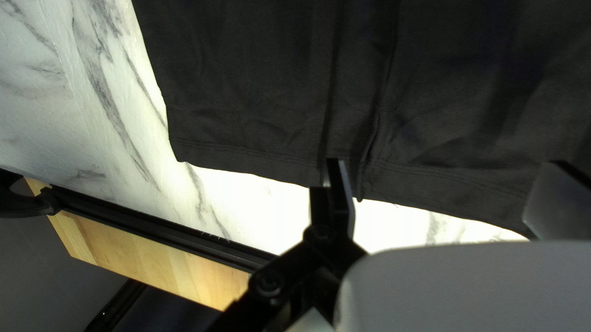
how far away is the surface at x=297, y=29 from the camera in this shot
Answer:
0.18 m
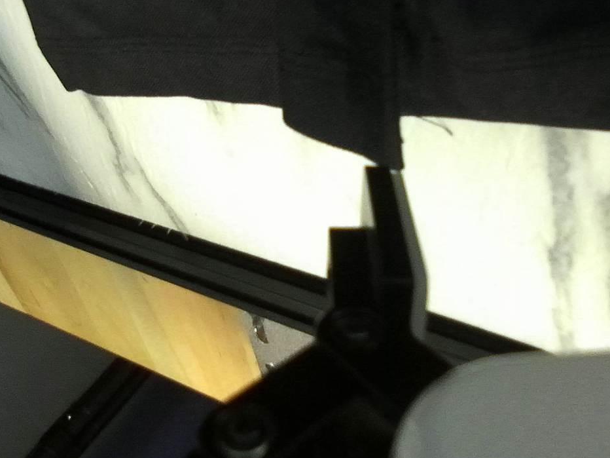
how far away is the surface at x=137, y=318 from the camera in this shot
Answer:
0.43 m
